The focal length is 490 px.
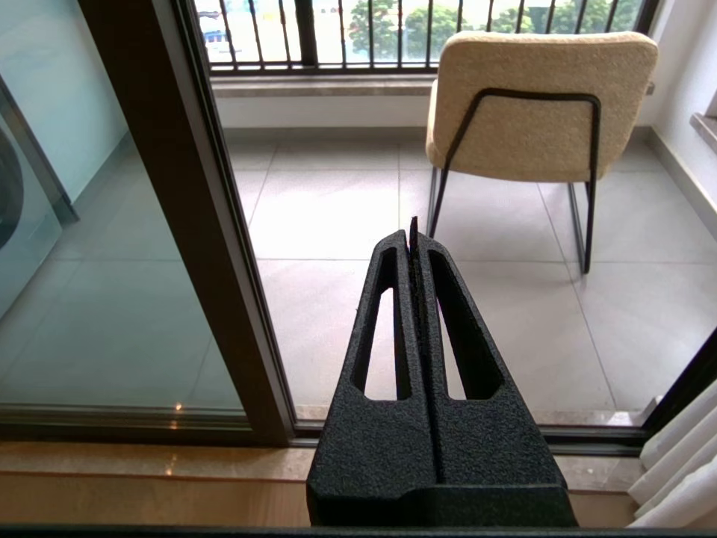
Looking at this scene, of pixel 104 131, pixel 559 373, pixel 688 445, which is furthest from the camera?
pixel 559 373

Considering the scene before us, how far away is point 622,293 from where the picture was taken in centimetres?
162.1

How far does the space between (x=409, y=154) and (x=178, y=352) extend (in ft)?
5.081

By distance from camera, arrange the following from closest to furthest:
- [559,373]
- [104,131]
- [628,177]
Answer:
1. [104,131]
2. [559,373]
3. [628,177]

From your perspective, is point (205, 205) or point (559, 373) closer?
point (205, 205)

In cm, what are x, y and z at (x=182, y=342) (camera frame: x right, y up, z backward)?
(-36.0, -15.1, -98.8)

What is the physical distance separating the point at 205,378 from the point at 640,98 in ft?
4.180

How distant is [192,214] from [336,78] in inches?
68.07

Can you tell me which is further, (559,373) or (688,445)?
(559,373)

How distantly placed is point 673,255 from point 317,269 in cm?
130.6

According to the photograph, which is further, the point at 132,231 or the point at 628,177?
the point at 628,177

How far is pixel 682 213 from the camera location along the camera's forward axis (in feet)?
6.269

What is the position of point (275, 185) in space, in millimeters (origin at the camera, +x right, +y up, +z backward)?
(-360, 357, -2103)

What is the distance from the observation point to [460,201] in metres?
2.003

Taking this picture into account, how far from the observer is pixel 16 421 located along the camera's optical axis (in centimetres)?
124.9

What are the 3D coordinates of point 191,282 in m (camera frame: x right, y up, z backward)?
(-0.283, -0.023, -0.820)

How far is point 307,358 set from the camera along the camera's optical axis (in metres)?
1.483

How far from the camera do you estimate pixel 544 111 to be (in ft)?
4.262

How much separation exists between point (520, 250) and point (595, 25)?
1.123 metres

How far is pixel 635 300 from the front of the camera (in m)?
1.597

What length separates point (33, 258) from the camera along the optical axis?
0.806 metres

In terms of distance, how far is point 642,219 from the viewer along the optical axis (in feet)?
6.227

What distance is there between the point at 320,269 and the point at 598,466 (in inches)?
41.41
